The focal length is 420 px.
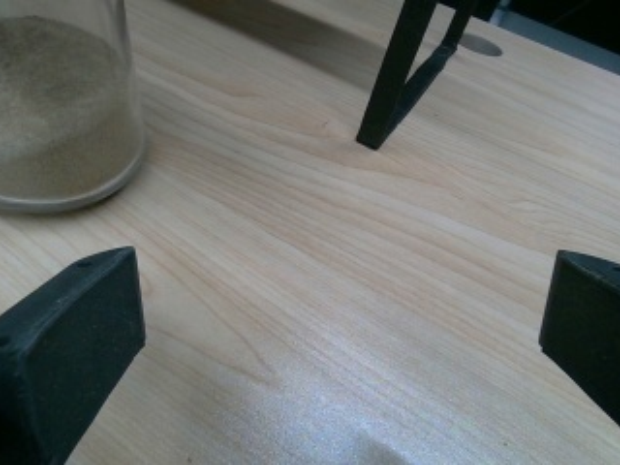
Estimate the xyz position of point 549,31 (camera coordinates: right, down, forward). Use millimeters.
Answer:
(611, -513, 1078)

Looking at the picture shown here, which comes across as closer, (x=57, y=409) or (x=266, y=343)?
(x=57, y=409)

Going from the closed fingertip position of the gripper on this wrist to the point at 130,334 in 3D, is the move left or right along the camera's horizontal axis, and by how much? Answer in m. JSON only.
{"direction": "left", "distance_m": 0.045}

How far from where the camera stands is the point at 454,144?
269 millimetres

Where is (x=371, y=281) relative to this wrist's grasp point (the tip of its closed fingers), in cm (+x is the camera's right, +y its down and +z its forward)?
(1.8, 1.4, 6.1)

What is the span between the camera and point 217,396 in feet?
0.419

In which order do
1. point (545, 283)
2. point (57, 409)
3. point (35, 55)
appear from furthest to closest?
point (545, 283) → point (35, 55) → point (57, 409)

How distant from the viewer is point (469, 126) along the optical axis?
0.292 metres

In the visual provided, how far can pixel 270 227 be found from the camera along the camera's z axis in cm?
18.2

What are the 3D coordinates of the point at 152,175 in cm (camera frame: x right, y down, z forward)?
(-7.1, -2.6, 18.8)

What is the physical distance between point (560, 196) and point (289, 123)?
0.169m

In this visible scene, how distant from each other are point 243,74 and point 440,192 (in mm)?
146

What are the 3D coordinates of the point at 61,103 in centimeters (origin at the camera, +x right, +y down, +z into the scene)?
(-8.3, -4.3, 13.9)

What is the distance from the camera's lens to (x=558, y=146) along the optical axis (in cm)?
30.2

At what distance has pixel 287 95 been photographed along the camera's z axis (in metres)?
0.265

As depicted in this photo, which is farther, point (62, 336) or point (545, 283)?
point (545, 283)

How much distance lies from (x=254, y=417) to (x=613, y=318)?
0.096 metres

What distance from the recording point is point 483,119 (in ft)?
0.999

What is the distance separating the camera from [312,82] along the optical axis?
0.285m

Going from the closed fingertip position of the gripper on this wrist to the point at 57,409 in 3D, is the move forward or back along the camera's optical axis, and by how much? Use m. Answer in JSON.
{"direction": "back", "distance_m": 0.049}

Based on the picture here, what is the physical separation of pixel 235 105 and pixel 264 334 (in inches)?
5.82

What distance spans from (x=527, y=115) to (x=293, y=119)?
19.8 centimetres

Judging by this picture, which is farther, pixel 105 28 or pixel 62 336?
pixel 105 28

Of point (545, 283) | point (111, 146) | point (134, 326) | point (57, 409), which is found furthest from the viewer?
point (545, 283)

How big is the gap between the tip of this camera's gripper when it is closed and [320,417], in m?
0.054

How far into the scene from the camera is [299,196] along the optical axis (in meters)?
0.200

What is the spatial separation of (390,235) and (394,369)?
67 mm
